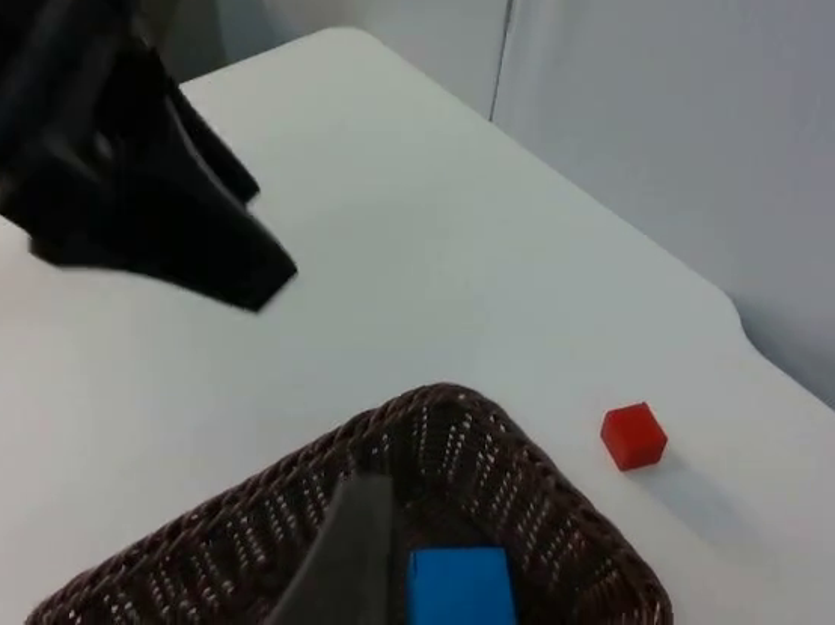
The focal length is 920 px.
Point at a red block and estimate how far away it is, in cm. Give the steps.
Location: (635, 437)
Edges: (620, 409), (649, 467)
Size in the image = √((649 - 620)² + (467 - 409)²) = 65 px
Physical size ≈ 4.2 cm
Distance = focal length × physical size / size in the image = 920 × 4.2 / 65 = 59.4 cm
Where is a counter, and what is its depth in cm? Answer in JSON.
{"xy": [383, 217], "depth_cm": 74.6}
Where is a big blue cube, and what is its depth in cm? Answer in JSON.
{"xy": [458, 588], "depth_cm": 46.7}
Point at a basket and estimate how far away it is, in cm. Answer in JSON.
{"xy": [474, 467], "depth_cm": 55.2}
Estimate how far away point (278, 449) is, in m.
0.60
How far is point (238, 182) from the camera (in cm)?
26.4
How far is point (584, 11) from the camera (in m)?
0.69
